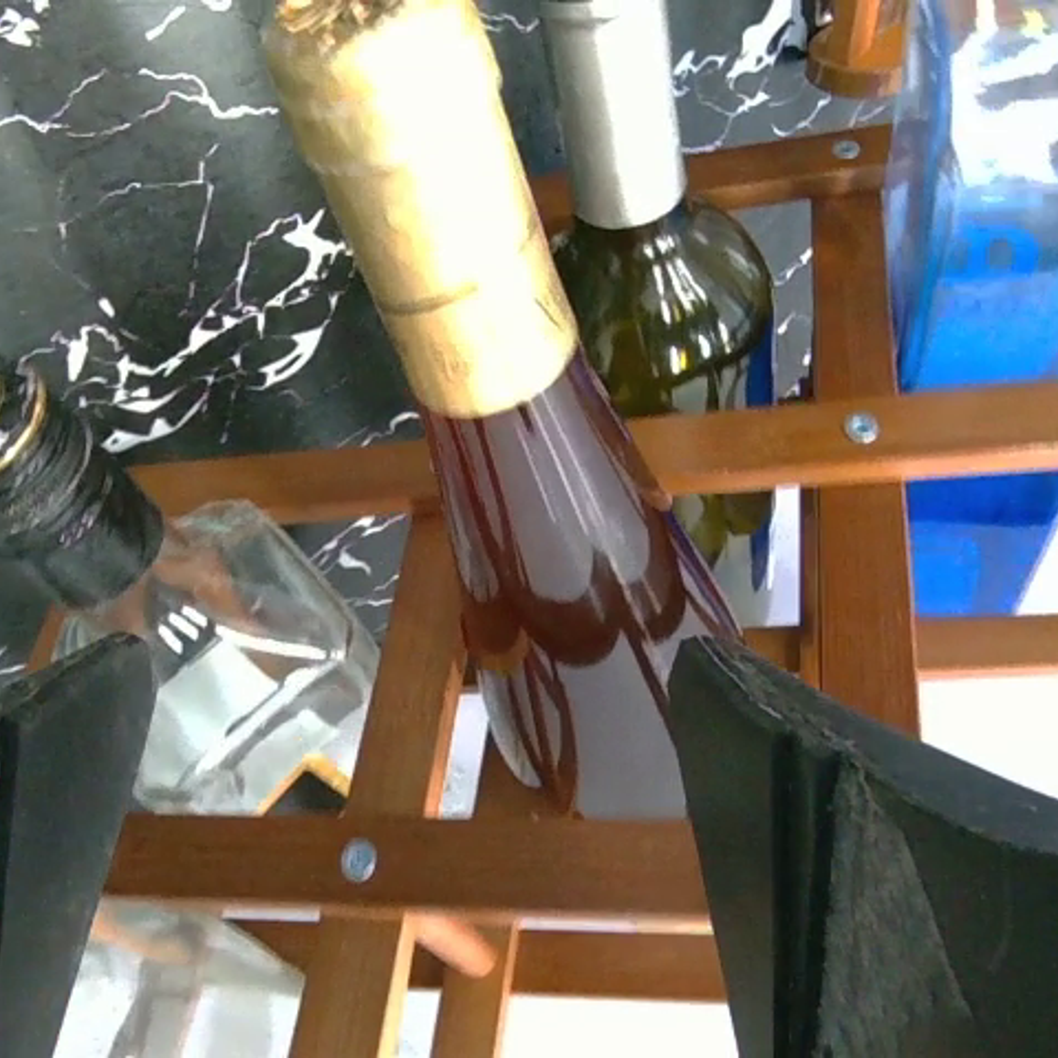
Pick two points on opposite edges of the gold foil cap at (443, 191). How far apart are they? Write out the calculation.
True span ≈ 2.6 cm
Edge pixels: (339, 222), (521, 168)
Span in pixels = √((521 - 339)² + (222 - 168)²) = 190 px
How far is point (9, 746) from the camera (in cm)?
10.1
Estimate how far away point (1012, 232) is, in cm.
21.4
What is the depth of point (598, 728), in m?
0.22
